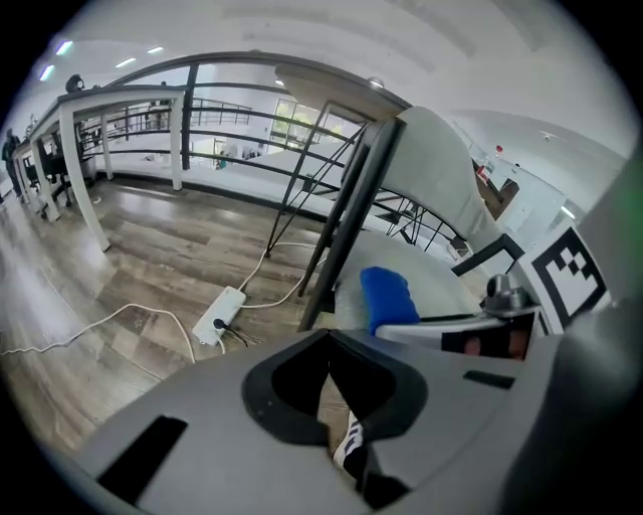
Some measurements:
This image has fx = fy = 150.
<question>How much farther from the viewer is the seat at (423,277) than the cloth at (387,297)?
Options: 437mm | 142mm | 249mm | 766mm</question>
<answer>142mm</answer>
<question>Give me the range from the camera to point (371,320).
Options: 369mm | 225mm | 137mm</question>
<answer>137mm</answer>
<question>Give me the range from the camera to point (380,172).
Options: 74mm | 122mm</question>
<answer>122mm</answer>
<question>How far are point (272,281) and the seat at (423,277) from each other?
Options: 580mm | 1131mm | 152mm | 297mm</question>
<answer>580mm</answer>
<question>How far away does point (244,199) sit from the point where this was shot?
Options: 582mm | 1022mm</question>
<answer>1022mm</answer>
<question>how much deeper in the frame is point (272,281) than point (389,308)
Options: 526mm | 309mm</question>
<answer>526mm</answer>
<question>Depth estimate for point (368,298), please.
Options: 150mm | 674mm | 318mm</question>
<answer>150mm</answer>
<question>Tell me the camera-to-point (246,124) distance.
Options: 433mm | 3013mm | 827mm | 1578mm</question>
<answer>827mm</answer>
